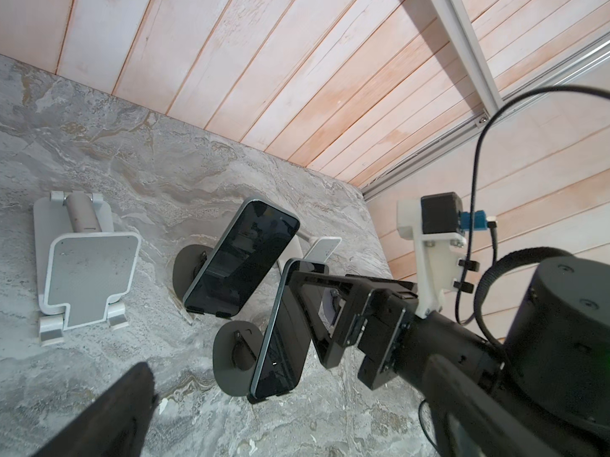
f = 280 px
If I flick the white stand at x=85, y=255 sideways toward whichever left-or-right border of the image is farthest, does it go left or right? right
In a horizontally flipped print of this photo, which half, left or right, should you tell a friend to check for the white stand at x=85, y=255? right
